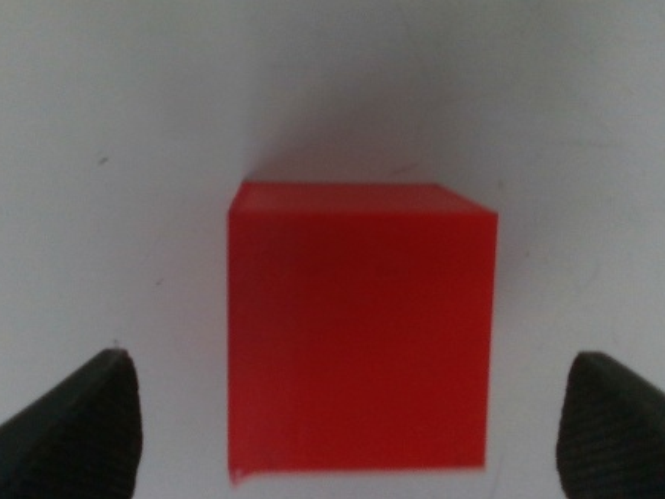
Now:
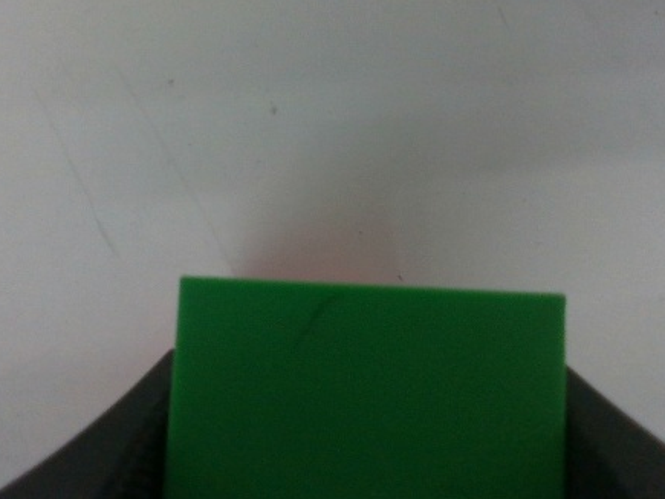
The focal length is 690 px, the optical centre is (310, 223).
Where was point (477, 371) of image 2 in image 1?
moved
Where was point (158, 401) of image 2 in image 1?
on the gripper
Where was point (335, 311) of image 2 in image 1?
moved
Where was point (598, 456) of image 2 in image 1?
on the gripper
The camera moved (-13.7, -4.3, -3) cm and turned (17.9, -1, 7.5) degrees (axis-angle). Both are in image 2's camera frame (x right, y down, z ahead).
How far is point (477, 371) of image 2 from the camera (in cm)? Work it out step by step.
Match in image 1: it moved, so can't triangulate
Depth by eye ≈ 9.6 cm
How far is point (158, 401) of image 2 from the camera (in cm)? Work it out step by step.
Match in image 1: it moves with the camera, so can't triangulate
Depth by eye ≈ 9.6 cm
